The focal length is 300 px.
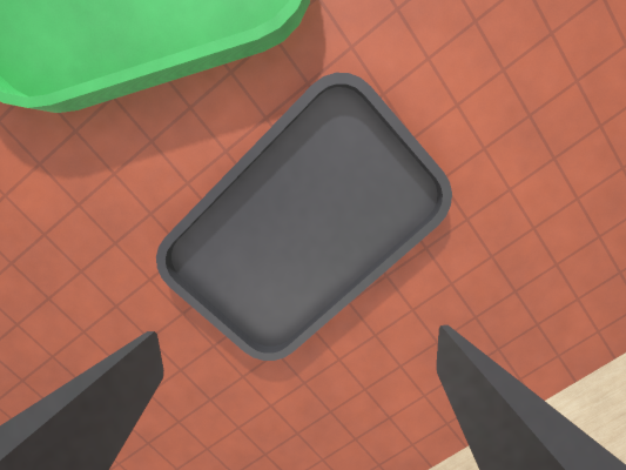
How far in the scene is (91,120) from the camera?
24.2cm

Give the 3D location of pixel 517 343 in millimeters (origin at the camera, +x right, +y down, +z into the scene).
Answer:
(198, 104, 289)

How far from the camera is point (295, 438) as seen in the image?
31.9 centimetres

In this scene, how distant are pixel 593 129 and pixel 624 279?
0.143 metres

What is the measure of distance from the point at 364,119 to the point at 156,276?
0.228 m

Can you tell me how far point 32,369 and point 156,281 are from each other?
0.159 metres

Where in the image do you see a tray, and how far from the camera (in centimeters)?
[305,219], 25.8 centimeters

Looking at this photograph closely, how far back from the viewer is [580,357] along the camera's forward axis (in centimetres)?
29.3

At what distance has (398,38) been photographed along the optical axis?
0.224 m

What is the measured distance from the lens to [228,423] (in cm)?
31.5

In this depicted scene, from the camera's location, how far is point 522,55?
0.226 meters

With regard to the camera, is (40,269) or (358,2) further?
(40,269)

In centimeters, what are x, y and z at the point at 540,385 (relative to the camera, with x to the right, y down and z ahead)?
(22.9, 15.1, 30.1)

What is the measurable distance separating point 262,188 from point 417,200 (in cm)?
13.2

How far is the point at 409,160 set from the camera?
0.244 m

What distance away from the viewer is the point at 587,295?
0.276 m
